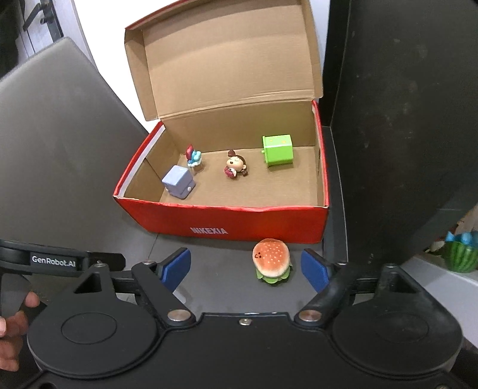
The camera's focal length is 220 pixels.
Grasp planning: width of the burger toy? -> 45 millimetres
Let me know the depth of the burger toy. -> 267 millimetres
